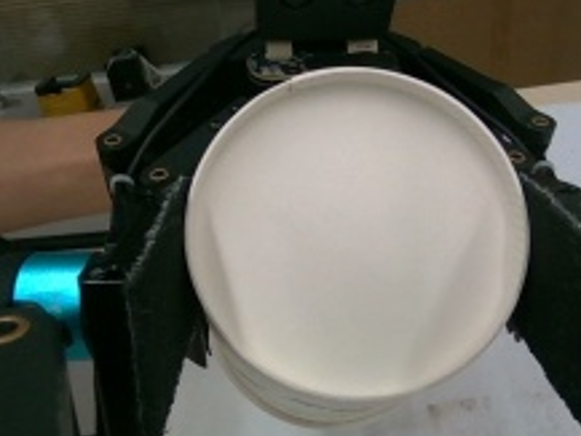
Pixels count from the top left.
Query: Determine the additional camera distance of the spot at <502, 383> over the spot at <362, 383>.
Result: around 0.195 m
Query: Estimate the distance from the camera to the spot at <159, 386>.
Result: around 0.084 m
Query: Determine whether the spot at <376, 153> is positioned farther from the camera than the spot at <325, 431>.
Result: no
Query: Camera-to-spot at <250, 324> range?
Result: around 0.091 m
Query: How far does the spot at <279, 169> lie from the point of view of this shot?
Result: around 0.097 m
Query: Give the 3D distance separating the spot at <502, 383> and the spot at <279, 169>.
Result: around 0.233 m
